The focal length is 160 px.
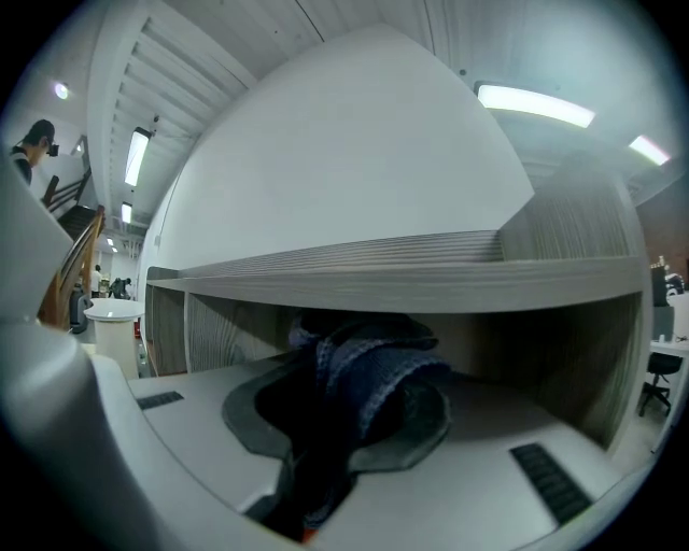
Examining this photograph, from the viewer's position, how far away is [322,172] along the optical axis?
249mm

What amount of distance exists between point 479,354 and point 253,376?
0.191m

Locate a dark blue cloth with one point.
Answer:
[370, 366]

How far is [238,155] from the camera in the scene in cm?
38.9

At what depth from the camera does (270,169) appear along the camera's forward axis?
1.026 ft

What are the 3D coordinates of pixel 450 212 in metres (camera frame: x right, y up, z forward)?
(0.123, 0.067, 0.160)

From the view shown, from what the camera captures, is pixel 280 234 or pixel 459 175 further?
pixel 280 234

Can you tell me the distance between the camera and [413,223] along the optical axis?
177 mm

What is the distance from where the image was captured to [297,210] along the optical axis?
0.840 ft

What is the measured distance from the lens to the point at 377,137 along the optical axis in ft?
0.709

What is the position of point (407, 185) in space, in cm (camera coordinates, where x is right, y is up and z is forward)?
(8.2, 10.9, 18.6)

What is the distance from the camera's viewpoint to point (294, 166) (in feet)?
0.935

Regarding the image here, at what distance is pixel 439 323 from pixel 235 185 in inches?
20.20

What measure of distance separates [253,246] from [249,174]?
20.7 cm

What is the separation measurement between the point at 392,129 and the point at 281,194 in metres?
0.226

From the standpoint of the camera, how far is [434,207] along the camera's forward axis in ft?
0.555

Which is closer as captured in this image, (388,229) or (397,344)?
(397,344)

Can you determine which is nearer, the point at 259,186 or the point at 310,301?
the point at 310,301
